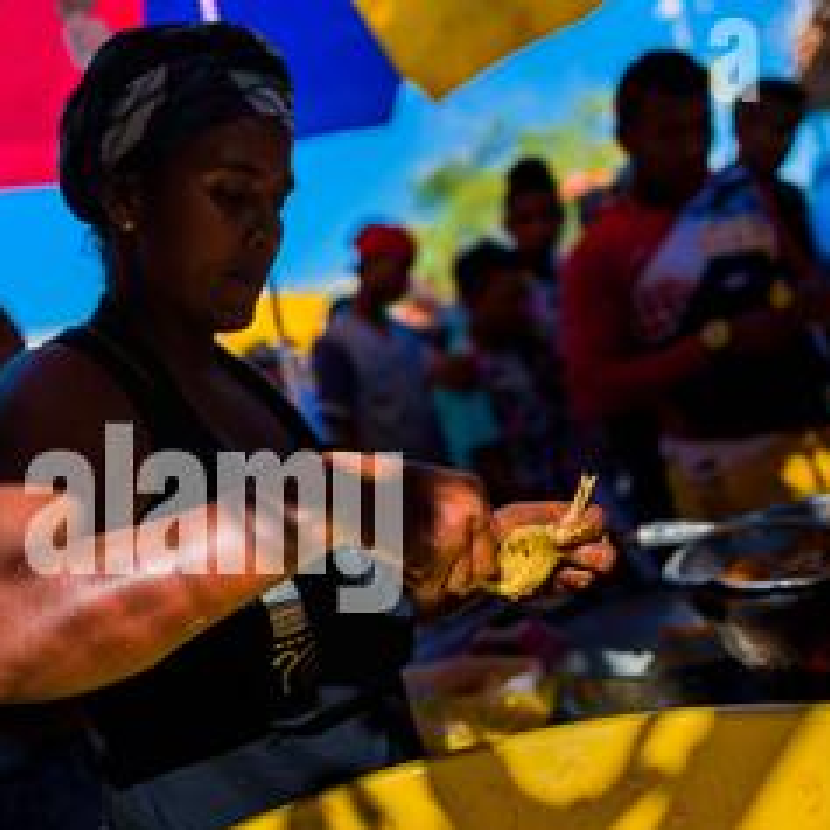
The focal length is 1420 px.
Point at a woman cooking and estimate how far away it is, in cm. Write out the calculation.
Pixel: (162, 369)
Opposite edges: (148, 33), (225, 824)
Apparent size = √((225 - 148)² + (824 - 33)²) = 795 px
Real size ≈ 73.0 cm
Distance = focal length × real size / apparent size = 1420 × 73.0 / 795 = 130.4 cm
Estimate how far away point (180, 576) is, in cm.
107.8
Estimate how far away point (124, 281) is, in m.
1.375
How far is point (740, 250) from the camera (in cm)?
258.8
